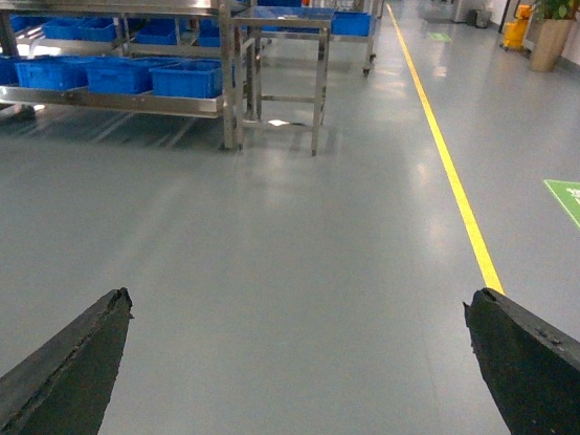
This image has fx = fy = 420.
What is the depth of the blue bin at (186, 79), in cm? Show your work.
Actual size ≈ 38.5 cm
Endpoints: (153, 79), (221, 79)
Size in pixels = 221 − 153 = 68 px
Depth = focal length × actual size / size in pixels = 420 × 38.5 / 68 = 237.8 cm
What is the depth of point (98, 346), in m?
0.082
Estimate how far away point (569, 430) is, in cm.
7.3
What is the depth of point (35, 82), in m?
2.504
